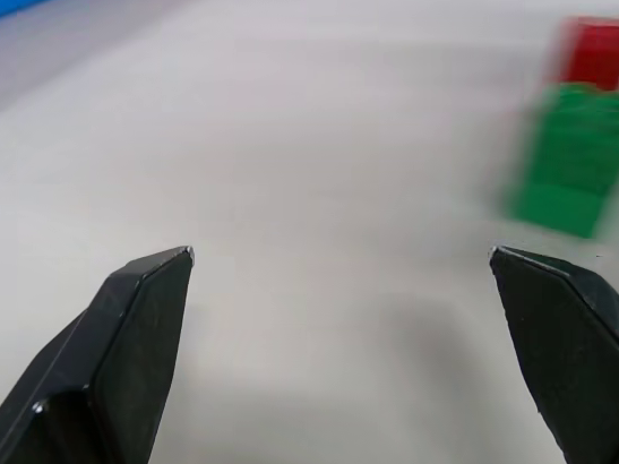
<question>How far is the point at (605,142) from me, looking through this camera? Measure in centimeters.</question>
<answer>It's about 13.4 centimeters away.</answer>
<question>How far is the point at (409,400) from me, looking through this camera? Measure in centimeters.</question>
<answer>It's about 10.3 centimeters away.</answer>
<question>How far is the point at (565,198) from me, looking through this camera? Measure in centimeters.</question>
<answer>It's about 14.8 centimeters away.</answer>
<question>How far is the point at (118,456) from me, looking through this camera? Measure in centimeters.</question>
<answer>It's about 6.4 centimeters away.</answer>
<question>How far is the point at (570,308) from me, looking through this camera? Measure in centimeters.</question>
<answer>It's about 7.3 centimeters away.</answer>
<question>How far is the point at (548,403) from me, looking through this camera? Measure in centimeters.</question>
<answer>It's about 7.8 centimeters away.</answer>
